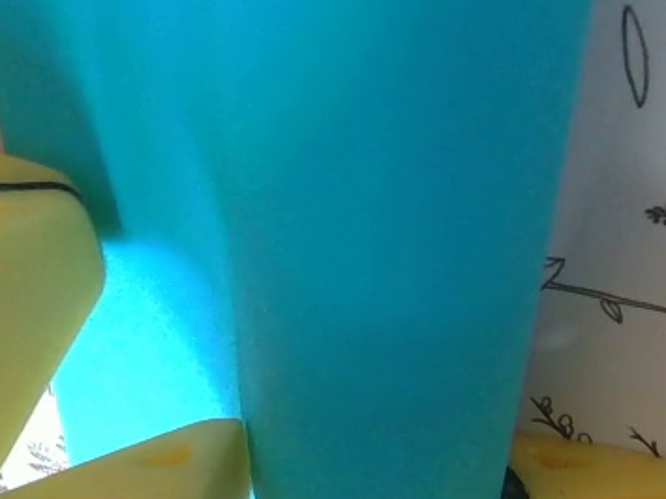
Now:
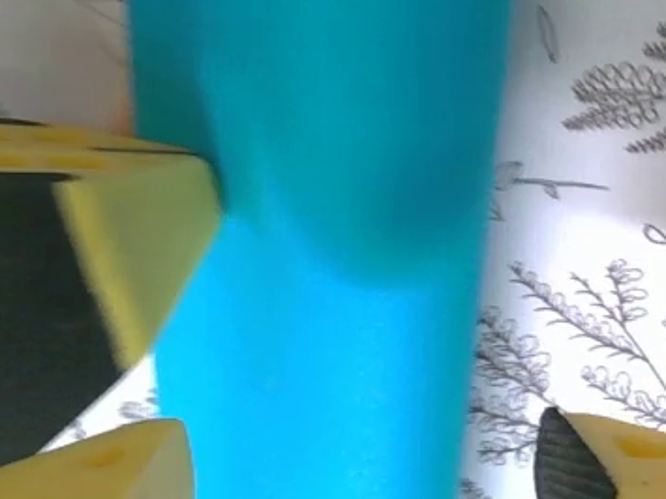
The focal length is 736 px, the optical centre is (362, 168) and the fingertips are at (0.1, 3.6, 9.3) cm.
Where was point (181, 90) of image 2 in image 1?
[51, 81]
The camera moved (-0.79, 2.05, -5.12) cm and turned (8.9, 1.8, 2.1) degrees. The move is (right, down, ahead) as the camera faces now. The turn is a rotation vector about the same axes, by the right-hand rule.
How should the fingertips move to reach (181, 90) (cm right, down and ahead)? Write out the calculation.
Same point in image 1: (51, 81)
Lens distortion: small
With the camera's turn undone = (51, 81) rotated by (-8.9, -1.8, -2.1) degrees = (24, 207)
Parallax in x = 24 − 181 = -157 px
Pixels from centre = 24 − 362 = -338 px
Depth = (focal length × move right − pixels from centre × move ahead) ÷ parallax = (736 × (-0.79) − (-338) × (-5.12)) ÷ (-157) = (-581.44 − 1730.56) ÷ (-157) = -2312 ÷ (-157) = 14.7 cm
Right of the camera = (x − centre x) × depth ÷ focal length = (181 − 362) × 14.7 ÷ 736 = -3.6 cm
Down from the camera = (y − centre y) × depth ÷ focal length = (90 − 168) × 14.7 ÷ 736 = -1.6 cm
From the fingertips = (right, down, depth) − fingertips = (-3.6, -1.6, 14.7) − (0.1, 3.6, 9.3) = (-3.7, -5.2, 5.4) cm
Between the fingers? no
